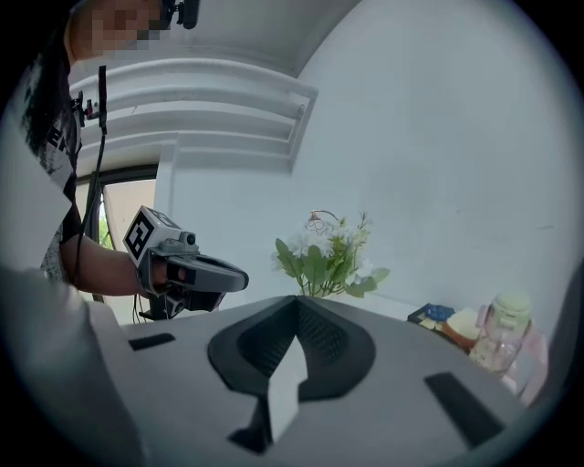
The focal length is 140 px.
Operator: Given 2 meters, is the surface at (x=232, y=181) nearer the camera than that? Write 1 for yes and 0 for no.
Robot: 1
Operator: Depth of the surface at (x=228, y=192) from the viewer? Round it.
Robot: That's 93 centimeters.
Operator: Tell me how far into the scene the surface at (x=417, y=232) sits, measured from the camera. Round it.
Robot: 36 centimeters.
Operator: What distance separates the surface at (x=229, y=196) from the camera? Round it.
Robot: It's about 93 centimeters away.
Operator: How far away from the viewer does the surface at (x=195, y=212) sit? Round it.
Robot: 82 centimeters.
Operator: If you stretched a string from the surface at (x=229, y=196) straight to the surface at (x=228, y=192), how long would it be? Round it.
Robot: The distance is about 3 centimeters.
